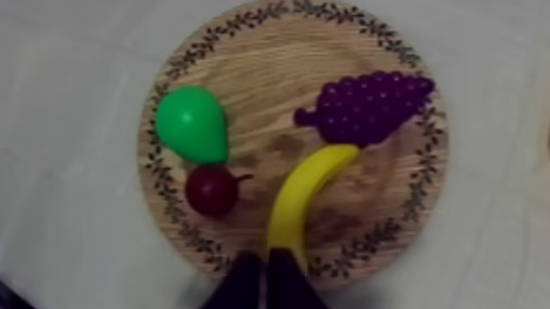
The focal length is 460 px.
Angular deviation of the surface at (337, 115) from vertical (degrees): 48
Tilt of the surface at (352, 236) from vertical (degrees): 83
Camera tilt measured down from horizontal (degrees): 73
